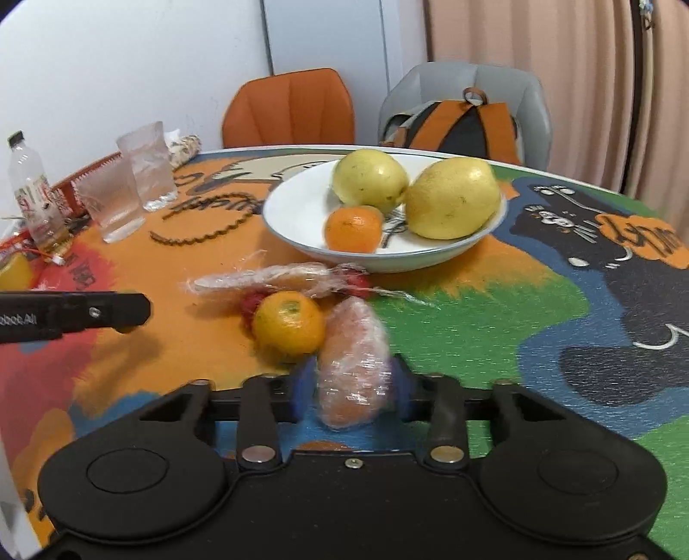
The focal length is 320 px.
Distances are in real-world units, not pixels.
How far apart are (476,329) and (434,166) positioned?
0.432 feet

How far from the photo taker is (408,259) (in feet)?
0.631

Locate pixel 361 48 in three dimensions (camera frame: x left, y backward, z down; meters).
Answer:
(-0.028, -0.900, -0.817)

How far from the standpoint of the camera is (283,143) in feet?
3.528

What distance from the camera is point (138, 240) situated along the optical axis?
1.115 feet

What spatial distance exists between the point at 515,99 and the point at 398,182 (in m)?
0.641

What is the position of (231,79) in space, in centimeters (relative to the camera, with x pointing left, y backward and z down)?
(45.3, -94.5, -75.4)

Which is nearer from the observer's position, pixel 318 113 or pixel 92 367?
pixel 92 367

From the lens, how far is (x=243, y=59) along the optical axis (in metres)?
0.951

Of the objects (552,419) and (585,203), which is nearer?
(552,419)

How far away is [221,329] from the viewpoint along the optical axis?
207 mm

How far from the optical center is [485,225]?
22.4 centimetres

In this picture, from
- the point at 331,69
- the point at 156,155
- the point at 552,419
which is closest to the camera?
the point at 552,419

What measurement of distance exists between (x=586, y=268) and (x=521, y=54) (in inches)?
53.16

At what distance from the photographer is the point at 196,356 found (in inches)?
7.43

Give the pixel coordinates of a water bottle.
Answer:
[34,194]

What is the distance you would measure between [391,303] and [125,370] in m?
0.197

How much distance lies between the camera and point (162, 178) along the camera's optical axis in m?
0.395

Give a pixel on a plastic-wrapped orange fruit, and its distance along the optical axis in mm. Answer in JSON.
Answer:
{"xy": [353, 362], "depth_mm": 150}
